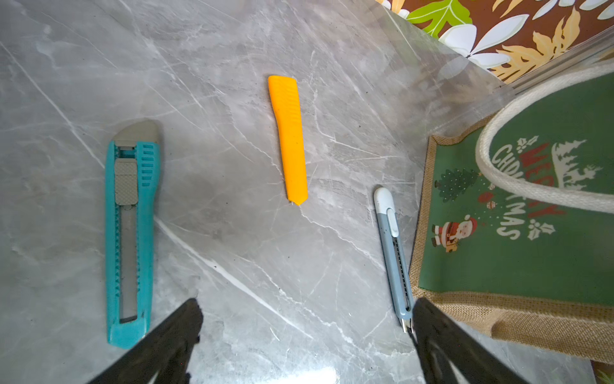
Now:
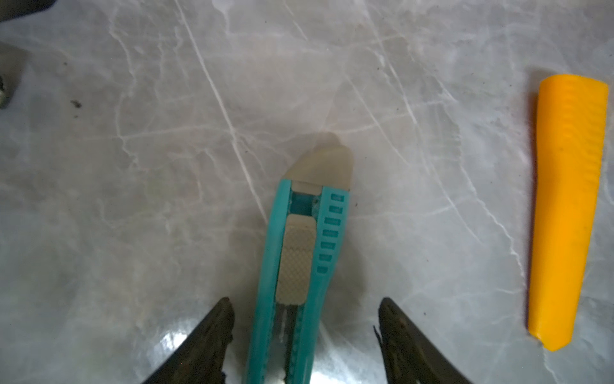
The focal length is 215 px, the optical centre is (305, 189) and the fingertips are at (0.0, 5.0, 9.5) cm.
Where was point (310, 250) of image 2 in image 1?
[135, 175]
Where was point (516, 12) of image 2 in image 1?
[252, 48]
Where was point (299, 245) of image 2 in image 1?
[126, 173]
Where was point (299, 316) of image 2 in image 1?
[136, 212]
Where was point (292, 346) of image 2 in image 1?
[136, 229]
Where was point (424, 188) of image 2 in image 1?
[213, 140]
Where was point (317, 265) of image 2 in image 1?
[141, 182]
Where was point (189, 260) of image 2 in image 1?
[50, 203]
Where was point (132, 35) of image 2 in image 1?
out of view
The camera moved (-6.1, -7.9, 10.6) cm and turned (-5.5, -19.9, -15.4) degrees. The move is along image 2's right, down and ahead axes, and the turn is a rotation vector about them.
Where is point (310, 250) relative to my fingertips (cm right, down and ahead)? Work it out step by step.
In image 1: (135, 175)
Lens distortion: small
With the camera's turn undone = (135, 175) rotated by (5.5, 19.9, 15.4) degrees = (241, 129)
Parallax in y = 129 - 250 = -121 px
Pixels from centre = 129 - 189 = -60 px
Depth = (focal length * move down - pixels from centre * move ahead) / parallax = (215 * (-7.9) - (-60) * 10.6) / (-121) = (-1698.5 - (-636)) / (-121) = -1062.5 / (-121) = 8.8 cm
Right of the camera: about 0.2 cm
Down from the camera: about 2.3 cm
Offset = (right, down, depth) - fingertips = (0.2, 2.3, 8.8) - (0.0, 5.0, 9.5) = (0.2, -2.7, -0.7) cm
Would closing now pinch that exact spot? no
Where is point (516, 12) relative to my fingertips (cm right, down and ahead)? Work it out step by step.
In image 1: (252, 48)
Lens distortion: small
With the camera's turn undone = (252, 48) rotated by (5.5, 19.9, 15.4) degrees = (371, 16)
Parallax in x = 371 - 516 = -145 px
Pixels from centre = 371 - 305 = 66 px
Depth = (focal length * move right - pixels from centre * move ahead) / parallax = (215 * (-6.1) - 66 * 10.6) / (-145) = (-1311.5 - 699.6) / (-145) = -2011.1 / (-145) = 13.9 cm
Right of the camera: about 13.7 cm
Down from the camera: about -10.7 cm
Offset = (right, down, depth) - fingertips = (13.7, -10.7, 13.9) - (0.0, 5.0, 9.5) = (13.7, -15.7, 4.4) cm
Would closing now pinch that exact spot? no
